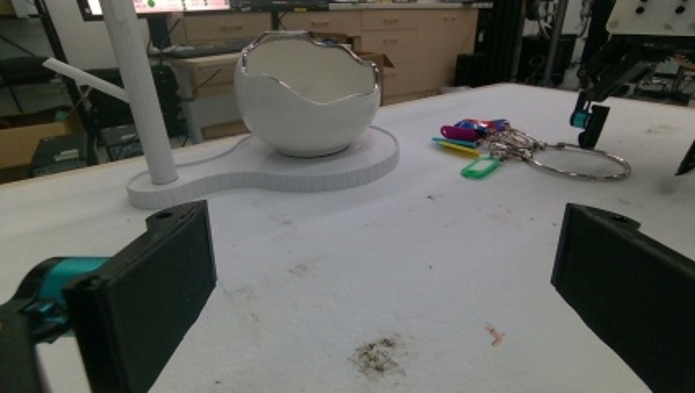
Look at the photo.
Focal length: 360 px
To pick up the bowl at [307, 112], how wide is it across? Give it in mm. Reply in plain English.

Edge to edge, the bowl at [307, 112] spans 124 millimetres.

